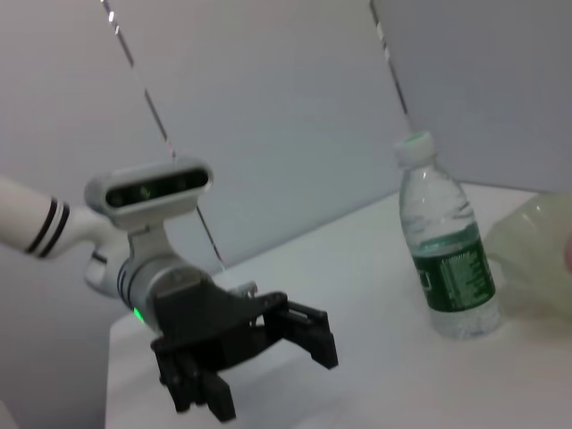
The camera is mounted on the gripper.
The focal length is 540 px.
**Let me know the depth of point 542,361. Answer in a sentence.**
Point 542,361 sits 407 mm from the camera.

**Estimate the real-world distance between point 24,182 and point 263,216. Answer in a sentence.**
A straight line from point 24,182 to point 263,216 would be 367 mm long.

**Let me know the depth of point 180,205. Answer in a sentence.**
From the viewpoint of this photo, point 180,205 is 430 mm away.

